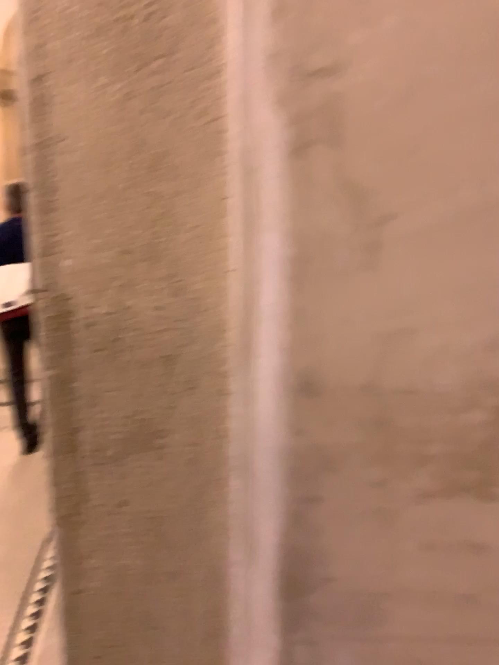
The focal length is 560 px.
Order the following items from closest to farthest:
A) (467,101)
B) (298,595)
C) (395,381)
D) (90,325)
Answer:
1. (467,101)
2. (395,381)
3. (298,595)
4. (90,325)

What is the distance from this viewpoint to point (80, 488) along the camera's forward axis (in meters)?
0.50

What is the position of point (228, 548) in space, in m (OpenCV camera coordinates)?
(-0.02, 0.20, 0.53)

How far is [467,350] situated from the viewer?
1.24 ft

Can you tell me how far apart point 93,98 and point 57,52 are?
0.13 feet

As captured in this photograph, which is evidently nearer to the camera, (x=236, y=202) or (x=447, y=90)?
(x=447, y=90)

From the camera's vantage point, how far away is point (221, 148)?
0.46 m

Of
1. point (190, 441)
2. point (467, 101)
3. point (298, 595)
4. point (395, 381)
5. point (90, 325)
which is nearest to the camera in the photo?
point (467, 101)

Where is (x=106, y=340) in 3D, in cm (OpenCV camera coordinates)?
(-12, 1, 47)

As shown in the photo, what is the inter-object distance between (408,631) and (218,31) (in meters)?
0.48

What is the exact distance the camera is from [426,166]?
0.36m

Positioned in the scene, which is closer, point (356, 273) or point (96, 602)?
point (356, 273)

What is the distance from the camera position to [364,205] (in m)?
0.37

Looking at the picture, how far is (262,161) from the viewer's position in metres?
0.38

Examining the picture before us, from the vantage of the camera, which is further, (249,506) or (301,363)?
(249,506)

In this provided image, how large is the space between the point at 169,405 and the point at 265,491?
12 cm

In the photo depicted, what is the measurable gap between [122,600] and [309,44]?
49cm

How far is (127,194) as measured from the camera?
0.45 metres

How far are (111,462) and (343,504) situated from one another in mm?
207

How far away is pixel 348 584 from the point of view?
424mm

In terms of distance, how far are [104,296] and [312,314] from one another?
7.1 inches

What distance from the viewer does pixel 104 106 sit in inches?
17.1

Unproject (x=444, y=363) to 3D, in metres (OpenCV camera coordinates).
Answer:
(0.13, 0.02, 0.38)
